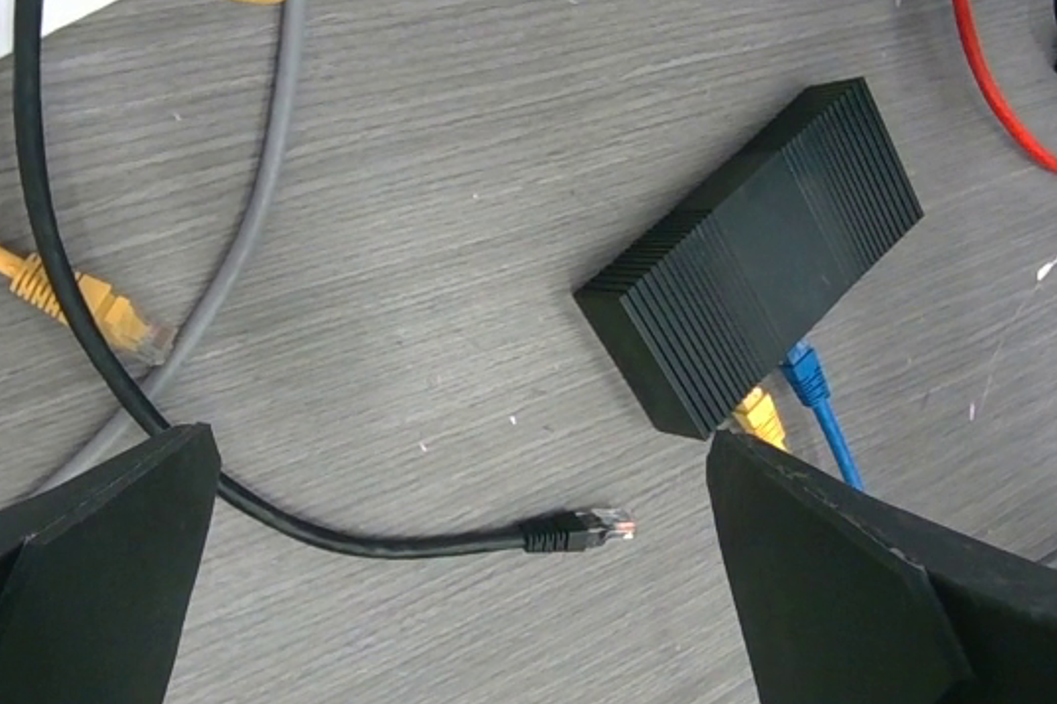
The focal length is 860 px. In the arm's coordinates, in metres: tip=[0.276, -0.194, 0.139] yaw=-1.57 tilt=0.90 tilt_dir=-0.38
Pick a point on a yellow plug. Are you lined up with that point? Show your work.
Yellow plug: pixel (140, 338)
Where the gripper would land if it went straight down: (286, 377)
Error right in the image ≈ -0.042 m
Error up in the image ≈ 0.013 m
Image right, in the arm's axes = (cos(yaw), sin(yaw)) = (cos(-1.57), sin(-1.57)) = (0.001, -1.000)
Image up, in the arm's axes = (-sin(yaw), cos(yaw)) = (1.000, 0.001)
Move = error right × image right + error up × image up = -0.042 × (0.001, -1.000) + 0.013 × (1.000, 0.001) = (0.013, 0.042) m
Target = tip + move = (0.276, -0.194) + (0.013, 0.042) = (0.289, -0.152) m
Length of the move = √(0.013² + 0.042²) = 0.044 m
Lined up (within 0.02 m)? 0.044 ≥ 0.02, so no
